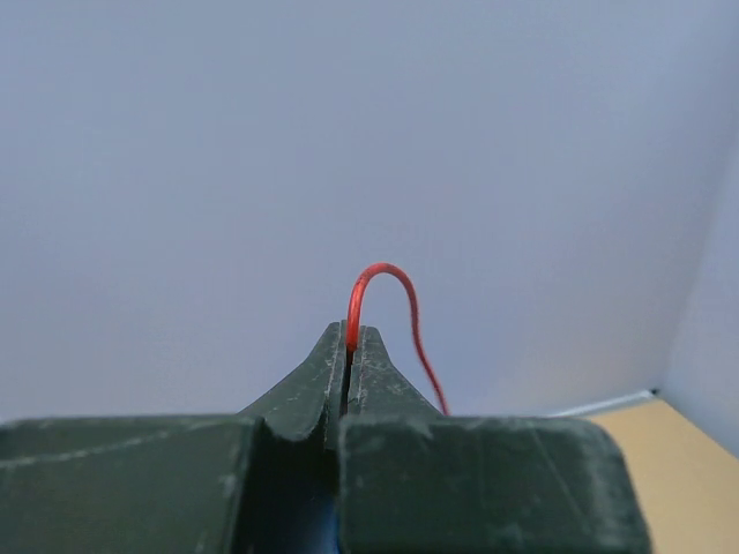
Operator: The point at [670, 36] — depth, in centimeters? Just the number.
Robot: 63.3
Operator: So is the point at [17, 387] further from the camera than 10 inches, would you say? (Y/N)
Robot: Y
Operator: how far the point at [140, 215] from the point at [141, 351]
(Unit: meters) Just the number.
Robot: 0.204
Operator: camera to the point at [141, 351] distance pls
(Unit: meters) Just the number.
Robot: 0.641
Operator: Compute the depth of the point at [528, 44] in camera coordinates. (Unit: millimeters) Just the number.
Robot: 587
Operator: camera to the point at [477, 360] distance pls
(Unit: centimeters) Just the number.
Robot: 82.2
